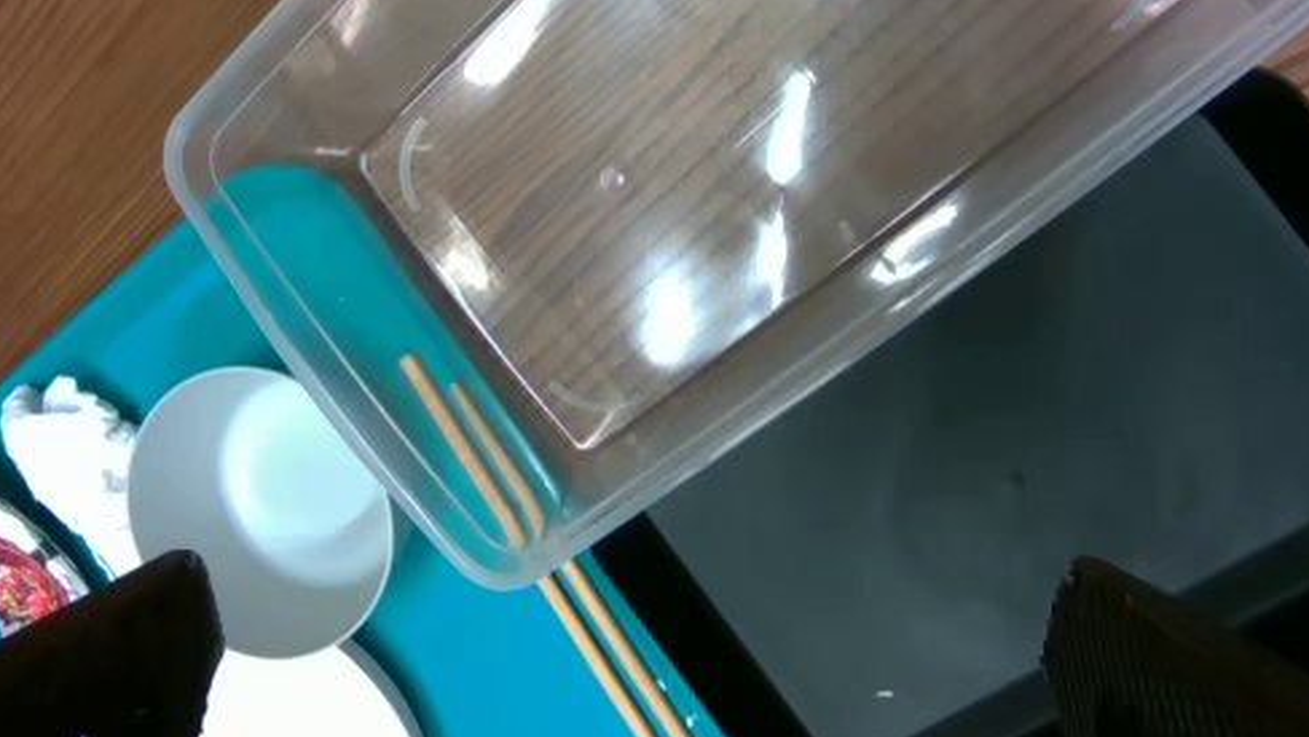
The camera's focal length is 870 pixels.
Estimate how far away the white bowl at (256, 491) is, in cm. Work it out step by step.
Actual size ≈ 12.2 cm
Edge pixels: (157, 405), (364, 618)
Size in the image = √((364 - 157)² + (618 - 405)²) = 297 px
Distance from the camera = focal length × actual size / size in the image = 870 × 12.2 / 297 = 35.7 cm
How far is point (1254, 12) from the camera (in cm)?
21.1
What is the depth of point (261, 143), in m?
0.31
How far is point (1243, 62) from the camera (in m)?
0.20
